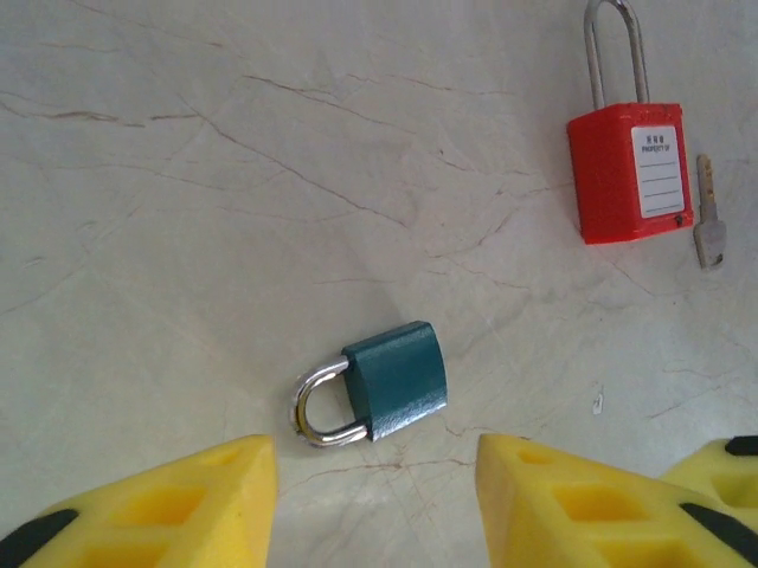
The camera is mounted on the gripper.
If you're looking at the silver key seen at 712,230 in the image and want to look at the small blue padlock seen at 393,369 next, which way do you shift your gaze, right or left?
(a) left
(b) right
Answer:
(a)
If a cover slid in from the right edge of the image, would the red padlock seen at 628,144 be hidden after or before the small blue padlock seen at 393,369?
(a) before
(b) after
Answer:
(a)
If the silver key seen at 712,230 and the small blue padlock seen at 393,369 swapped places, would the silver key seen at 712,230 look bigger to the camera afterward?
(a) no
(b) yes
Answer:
(b)
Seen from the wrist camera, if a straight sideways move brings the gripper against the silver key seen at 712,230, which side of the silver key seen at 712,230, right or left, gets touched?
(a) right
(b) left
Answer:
(b)
